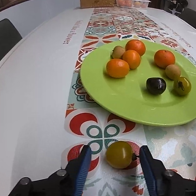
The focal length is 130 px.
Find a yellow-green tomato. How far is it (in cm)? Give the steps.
Location: (119, 154)
Edges: (106, 161), (132, 149)
Size in the image = √((132 - 106)² + (161 - 149)²) = 29 px
Real size ≈ 2.8 cm
Depth = focal length × real size / size in the image = 130 × 2.8 / 29 = 12.6 cm
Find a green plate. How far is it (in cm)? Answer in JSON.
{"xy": [133, 103], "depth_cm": 16.7}
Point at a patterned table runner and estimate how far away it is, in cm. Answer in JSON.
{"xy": [169, 141], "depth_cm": 15.0}
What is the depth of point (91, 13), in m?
0.547
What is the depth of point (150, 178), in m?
0.080
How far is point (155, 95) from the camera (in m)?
0.186
